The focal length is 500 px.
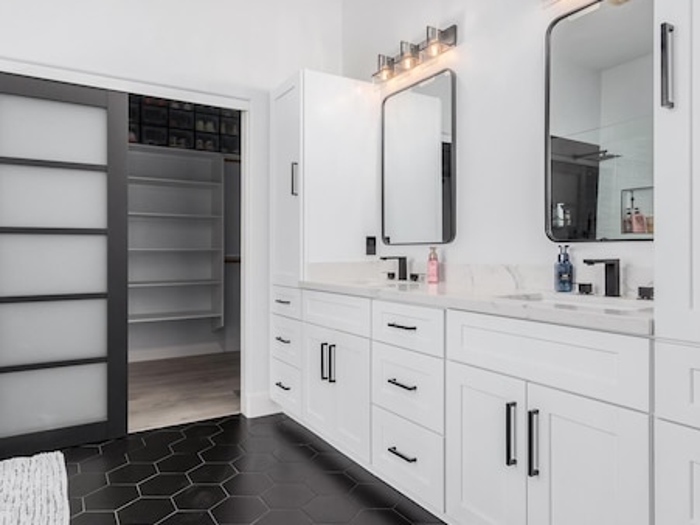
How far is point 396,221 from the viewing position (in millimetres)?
3125

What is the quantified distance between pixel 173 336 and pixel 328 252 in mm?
2621

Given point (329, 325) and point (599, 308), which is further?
point (329, 325)

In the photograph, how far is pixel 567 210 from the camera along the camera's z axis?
2177 millimetres

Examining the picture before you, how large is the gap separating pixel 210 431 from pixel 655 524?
7.89 ft

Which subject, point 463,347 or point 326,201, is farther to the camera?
point 326,201

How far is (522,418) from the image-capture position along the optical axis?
1633 mm

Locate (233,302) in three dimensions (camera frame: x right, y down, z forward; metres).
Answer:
(-1.24, 0.42, 5.23)

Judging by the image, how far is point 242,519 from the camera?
80.8 inches

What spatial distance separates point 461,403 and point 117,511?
1531 millimetres

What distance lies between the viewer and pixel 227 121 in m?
4.94

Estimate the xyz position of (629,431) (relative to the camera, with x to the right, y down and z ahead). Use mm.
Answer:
(723, 438, 1344)

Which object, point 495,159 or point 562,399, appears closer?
point 562,399

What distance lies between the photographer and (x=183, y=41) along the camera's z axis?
307 cm

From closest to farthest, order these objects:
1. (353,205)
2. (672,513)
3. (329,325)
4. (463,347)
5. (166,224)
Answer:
(672,513) < (463,347) < (329,325) < (353,205) < (166,224)

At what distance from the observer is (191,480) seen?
7.82 feet

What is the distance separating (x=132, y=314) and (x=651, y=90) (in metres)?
4.41

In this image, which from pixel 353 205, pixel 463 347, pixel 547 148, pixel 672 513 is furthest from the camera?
pixel 353 205

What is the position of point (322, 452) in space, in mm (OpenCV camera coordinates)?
(-159, 1047, 2750)

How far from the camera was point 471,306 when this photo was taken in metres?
1.82

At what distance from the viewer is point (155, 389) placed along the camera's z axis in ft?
12.7

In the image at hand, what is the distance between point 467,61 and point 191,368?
346 cm

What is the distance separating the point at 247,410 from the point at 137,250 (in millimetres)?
2170
